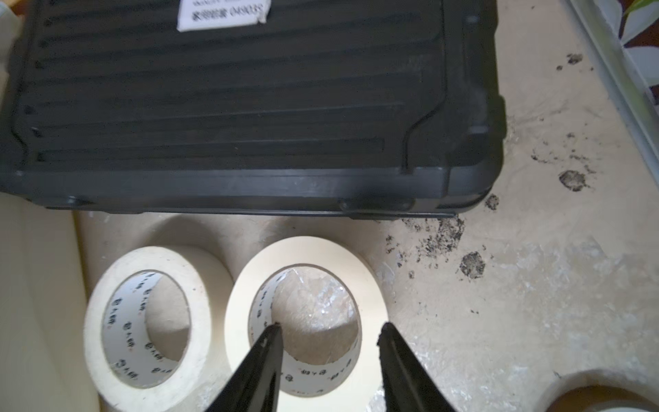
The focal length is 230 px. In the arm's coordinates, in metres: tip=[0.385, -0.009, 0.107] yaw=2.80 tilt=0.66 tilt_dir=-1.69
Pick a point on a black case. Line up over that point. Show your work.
Black case: pixel (335, 109)
Where the gripper would land: (348, 294)
Gap right in the picture ≈ -0.001 m
Gap up in the picture ≈ 0.106 m
Picture right, in the arm's axes = (cos(yaw), sin(yaw)) = (cos(2.80), sin(2.80)) = (-0.942, 0.335)
Picture up, in the arm's axes = (-sin(yaw), cos(yaw)) = (-0.335, -0.942)
Move = gap right × picture right + gap up × picture up = -0.001 × (-0.942, 0.335) + 0.106 × (-0.335, -0.942) = (-0.035, -0.100) m
Goal = tip + move = (0.385, -0.009) + (-0.035, -0.100) = (0.350, -0.109) m
Distance to move = √((-0.035)² + (-0.100)²) = 0.106 m
Lined up already (within 0.02 m)? 0.106 ≥ 0.02, so no
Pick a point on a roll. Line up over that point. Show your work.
Roll: pixel (140, 381)
Where the gripper would land: (348, 294)
Gap right in the picture ≈ -0.157 m
Gap up in the picture ≈ -0.061 m
Picture right, in the arm's axes = (cos(yaw), sin(yaw)) = (cos(2.80), sin(2.80)) = (-0.942, 0.335)
Picture up, in the arm's axes = (-sin(yaw), cos(yaw)) = (-0.335, -0.942)
Move = gap right × picture right + gap up × picture up = -0.157 × (-0.942, 0.335) + (-0.061) × (-0.335, -0.942) = (0.168, 0.005) m
Goal = tip + move = (0.385, -0.009) + (0.168, 0.005) = (0.553, -0.004) m
Distance to move = √(0.168² + 0.005²) = 0.168 m
Lined up already (within 0.02 m)? 0.168 ≥ 0.02, so no
